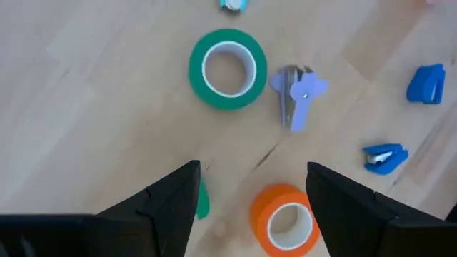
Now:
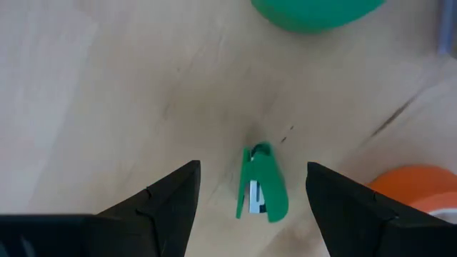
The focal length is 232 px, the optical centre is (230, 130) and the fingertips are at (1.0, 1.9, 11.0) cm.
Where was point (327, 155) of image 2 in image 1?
[233, 178]
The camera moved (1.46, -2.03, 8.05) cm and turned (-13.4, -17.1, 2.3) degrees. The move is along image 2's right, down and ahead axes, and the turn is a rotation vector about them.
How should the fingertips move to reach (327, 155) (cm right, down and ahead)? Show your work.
Same point in image 1: (233, 178)
Lens distortion: small
Without the rotation = (233, 178) rotated by (13.4, 17.1, -2.3) degrees = (305, 122)
Parallax in y = 122 - 155 = -33 px
Pixels from centre = 122 - 130 = -8 px
Depth = (focal length * move down - pixels from centre * move ahead) / parallax = (232 * (-2.03) - (-8) * 8.05) / (-33) = (-470.96 - (-64.4)) / (-33) = -406.56 / (-33) = 12.3 cm
Right of the camera = (x - centre x) * depth / focal length = (327 - 230) * 12.3 / 232 = 5.1 cm
Down from the camera = (y - centre y) * depth / focal length = (155 - 130) * 12.3 / 232 = 1.3 cm
From the fingertips = (right, down, depth) - fingertips = (5.1, 1.3, 12.3) - (1.0, 1.9, 11.0) = (4.1, -0.6, 1.3) cm
Between the fingers? maybe
